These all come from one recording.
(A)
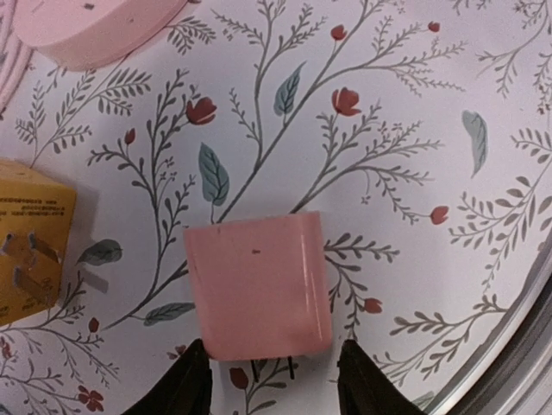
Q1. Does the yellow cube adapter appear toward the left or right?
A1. left

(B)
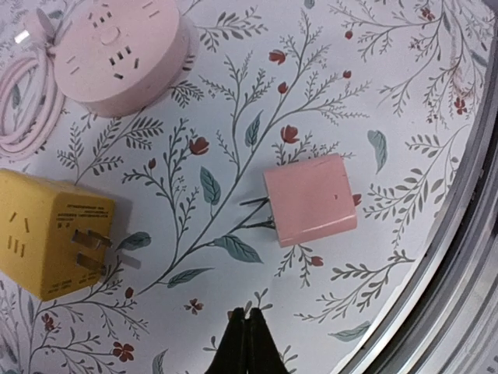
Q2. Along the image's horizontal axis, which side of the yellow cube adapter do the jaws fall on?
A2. right

